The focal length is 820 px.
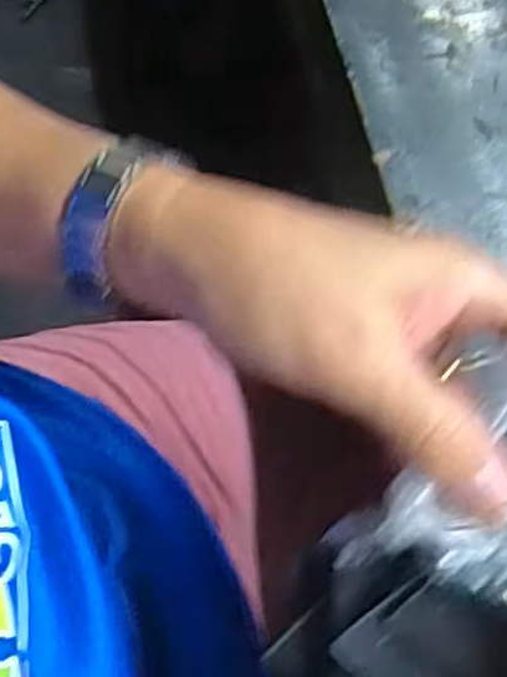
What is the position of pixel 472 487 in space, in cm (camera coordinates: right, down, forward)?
(6.0, 3.9, 23.1)

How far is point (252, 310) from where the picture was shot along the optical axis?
228mm

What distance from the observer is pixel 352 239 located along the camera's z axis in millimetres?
231

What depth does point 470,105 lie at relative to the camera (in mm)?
383

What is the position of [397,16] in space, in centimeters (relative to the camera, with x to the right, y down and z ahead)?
(7.4, -16.4, 39.9)

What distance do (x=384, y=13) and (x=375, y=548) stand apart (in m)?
0.273

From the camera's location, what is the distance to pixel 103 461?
0.358m

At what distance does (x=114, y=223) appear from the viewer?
0.252 m

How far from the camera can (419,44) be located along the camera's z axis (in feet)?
1.290

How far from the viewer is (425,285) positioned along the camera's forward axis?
234mm

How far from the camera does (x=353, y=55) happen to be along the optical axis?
1.264ft

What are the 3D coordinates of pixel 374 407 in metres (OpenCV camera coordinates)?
(0.033, 0.017, 0.225)

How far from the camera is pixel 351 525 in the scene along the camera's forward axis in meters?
0.249
